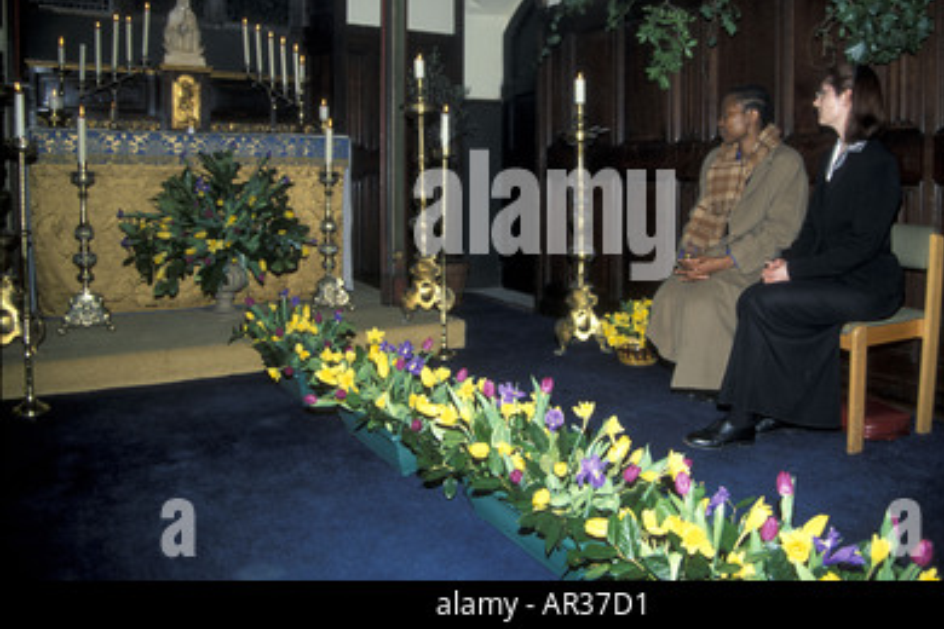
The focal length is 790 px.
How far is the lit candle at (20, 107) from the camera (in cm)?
393.9
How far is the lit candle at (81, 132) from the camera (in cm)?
435.2
